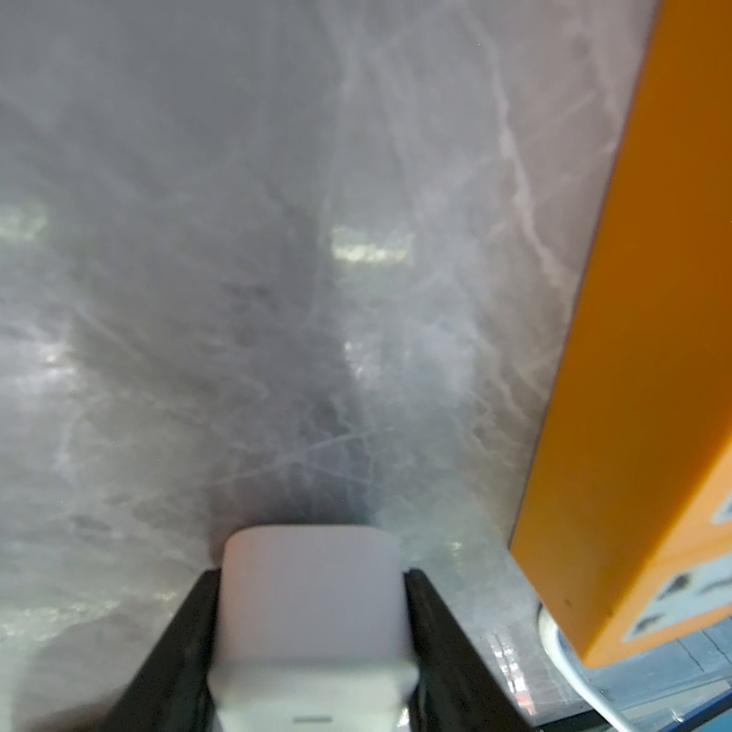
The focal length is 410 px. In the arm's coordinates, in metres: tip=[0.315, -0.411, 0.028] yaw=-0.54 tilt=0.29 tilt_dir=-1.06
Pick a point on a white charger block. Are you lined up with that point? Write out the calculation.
White charger block: pixel (313, 664)
Going straight down, the gripper lands at: (315, 592)
Offset right in the picture: about -0.005 m
Offset up in the picture: about 0.014 m (measured in the arm's xy plane; from this camera angle, the point appears below the landing spot)
Picture right, in the arm's axes = (cos(yaw), sin(yaw)) = (cos(-0.54), sin(-0.54)) = (0.858, -0.514)
Picture up, in the arm's axes = (-sin(yaw), cos(yaw)) = (0.514, 0.858)
Move = offset right * picture right + offset up * picture up = -0.005 * (0.858, -0.514) + 0.014 * (0.514, 0.858) = (0.003, 0.015) m
Goal = tip + move = (0.315, -0.411) + (0.003, 0.015) = (0.318, -0.396) m
Length of the move = sqrt(0.003^2 + 0.015^2) = 0.015 m
Lined up (within 0.02 m)? 0.015 < 0.02, so yes
